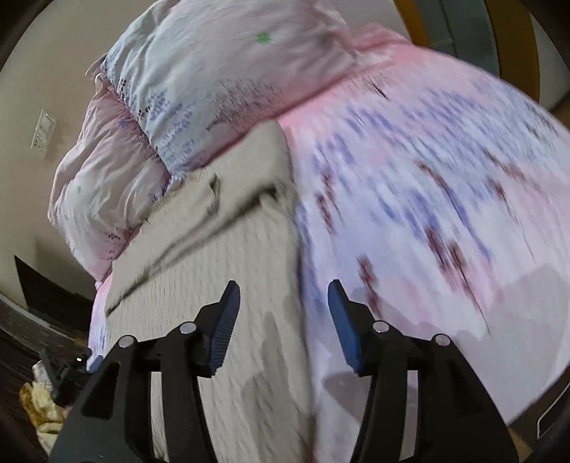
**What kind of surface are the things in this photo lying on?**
A bed

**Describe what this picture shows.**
A wide-angle view shows a bed with floral-patterned bedding and pillows, a beige cloth laid partly folded along it, and two dark gripper fingers in the foreground.

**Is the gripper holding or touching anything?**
The gripper is open and isn't holding anything.

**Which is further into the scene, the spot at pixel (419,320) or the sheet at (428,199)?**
The sheet at (428,199).

